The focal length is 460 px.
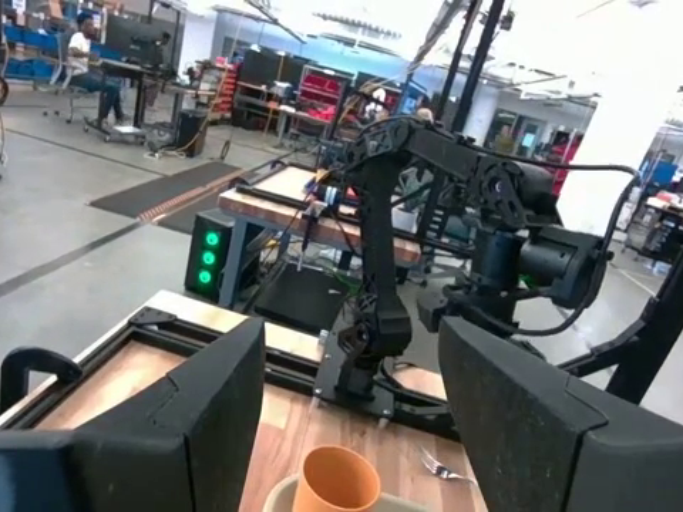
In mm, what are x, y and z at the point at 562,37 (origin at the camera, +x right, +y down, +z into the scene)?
(2269, -2247, 4847)

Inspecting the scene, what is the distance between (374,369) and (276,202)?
45.29 inches

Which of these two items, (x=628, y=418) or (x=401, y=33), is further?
(x=401, y=33)

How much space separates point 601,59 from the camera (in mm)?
4828

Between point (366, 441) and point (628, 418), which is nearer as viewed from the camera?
point (628, 418)

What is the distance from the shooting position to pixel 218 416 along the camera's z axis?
0.220 ft

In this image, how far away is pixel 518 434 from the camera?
0.075m

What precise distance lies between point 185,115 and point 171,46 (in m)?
0.756

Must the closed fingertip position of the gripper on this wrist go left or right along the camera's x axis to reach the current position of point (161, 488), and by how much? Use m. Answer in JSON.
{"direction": "left", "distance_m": 0.023}

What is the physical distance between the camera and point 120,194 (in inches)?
148.57

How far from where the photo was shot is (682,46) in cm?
434.1

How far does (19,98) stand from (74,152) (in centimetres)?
202.3

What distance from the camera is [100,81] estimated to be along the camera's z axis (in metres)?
5.004

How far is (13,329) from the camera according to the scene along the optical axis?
75.27 inches

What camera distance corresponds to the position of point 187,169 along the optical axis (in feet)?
16.415

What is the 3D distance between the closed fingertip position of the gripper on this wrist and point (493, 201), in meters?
0.445

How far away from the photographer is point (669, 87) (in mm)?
4435

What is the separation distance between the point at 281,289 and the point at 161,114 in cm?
423.4

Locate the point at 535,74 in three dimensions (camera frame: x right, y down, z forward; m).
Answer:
(2.080, -1.951, 5.059)

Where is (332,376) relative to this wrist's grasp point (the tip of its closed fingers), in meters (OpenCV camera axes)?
(-0.020, 0.172, 0.623)

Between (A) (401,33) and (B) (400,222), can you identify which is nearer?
(B) (400,222)

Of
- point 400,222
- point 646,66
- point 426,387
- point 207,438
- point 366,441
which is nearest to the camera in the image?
point 207,438

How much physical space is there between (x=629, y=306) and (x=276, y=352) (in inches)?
175.56

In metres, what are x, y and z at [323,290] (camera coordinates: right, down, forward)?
(-0.099, 0.186, 2.463)

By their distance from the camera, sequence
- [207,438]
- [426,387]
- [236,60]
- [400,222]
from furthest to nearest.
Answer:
[236,60] > [400,222] > [426,387] > [207,438]

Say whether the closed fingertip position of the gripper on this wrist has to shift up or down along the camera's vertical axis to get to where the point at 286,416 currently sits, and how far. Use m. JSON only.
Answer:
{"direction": "down", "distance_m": 0.209}

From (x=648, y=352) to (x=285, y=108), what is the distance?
5113mm
